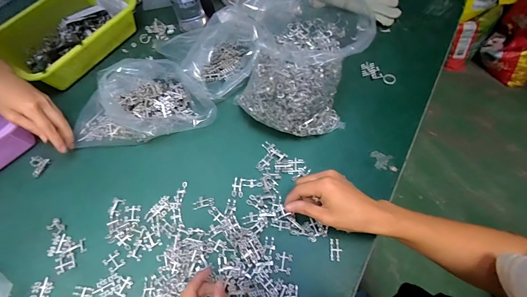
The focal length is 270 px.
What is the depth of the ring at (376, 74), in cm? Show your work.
Edge pixels: (359, 66), (396, 79)
Actual size ~ 7.6 cm
Size in pixels = sqrt((396 - 359)**2 + (79 - 66)**2) = 39 px
Distance from the camera = focal length * actual size / size in pixels = 270 * 7.6 / 39 = 52.6 cm
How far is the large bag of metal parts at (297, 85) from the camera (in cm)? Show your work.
Edge pixels: (300, 21), (300, 137)
Actual size ~ 18.8 cm
Size in pixels = 137 - 21 = 116 px
Distance from the camera = focal length * actual size / size in pixels = 270 * 18.8 / 116 = 43.8 cm
